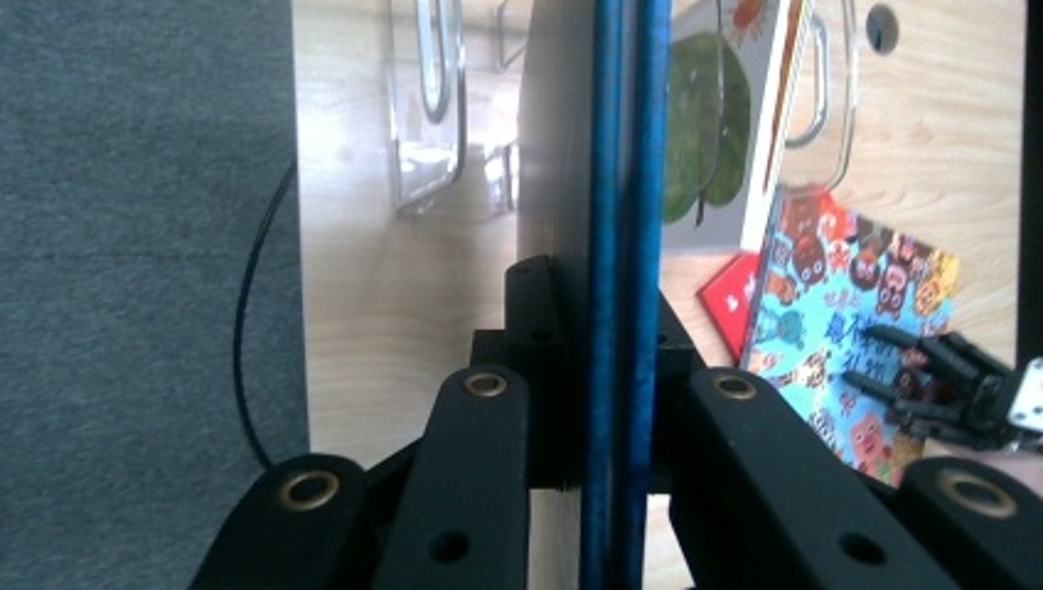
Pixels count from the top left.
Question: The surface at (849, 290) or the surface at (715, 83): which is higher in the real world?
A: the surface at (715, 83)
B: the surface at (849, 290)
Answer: A

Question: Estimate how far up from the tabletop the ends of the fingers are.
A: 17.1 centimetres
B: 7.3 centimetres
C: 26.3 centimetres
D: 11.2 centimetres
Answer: C

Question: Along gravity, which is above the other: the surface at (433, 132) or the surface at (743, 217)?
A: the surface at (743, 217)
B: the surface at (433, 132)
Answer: A

